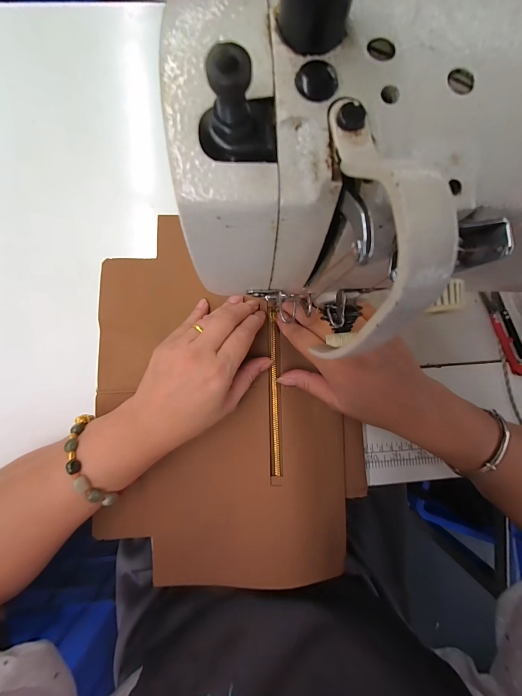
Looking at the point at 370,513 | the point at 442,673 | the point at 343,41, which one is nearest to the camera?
the point at 343,41

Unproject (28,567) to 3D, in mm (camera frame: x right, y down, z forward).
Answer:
(-173, 164, 221)

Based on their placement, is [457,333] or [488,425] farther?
[457,333]

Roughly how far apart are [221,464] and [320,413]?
10.7cm

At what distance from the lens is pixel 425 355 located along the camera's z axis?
30.2 centimetres

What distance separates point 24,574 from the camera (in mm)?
222

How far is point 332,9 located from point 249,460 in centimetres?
28.5

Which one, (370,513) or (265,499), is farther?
(370,513)

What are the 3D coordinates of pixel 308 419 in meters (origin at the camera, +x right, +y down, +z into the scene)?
(0.047, 0.072, 0.289)

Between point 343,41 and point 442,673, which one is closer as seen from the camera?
point 343,41

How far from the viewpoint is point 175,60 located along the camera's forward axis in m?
0.085

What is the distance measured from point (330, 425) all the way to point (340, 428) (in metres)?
0.011

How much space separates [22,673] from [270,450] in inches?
8.50

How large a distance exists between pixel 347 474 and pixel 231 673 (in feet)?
0.563

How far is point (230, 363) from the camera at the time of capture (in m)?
0.237

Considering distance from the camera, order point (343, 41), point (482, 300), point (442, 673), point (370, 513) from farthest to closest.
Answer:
point (370, 513)
point (482, 300)
point (442, 673)
point (343, 41)

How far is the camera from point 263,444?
0.931 ft

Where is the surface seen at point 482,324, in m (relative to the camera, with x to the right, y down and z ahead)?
(0.235, -0.024, 0.306)

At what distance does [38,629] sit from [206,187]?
0.794 m

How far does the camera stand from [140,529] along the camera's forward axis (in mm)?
278

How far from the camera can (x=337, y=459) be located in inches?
11.28

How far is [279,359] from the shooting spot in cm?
29.2

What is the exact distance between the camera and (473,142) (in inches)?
3.03
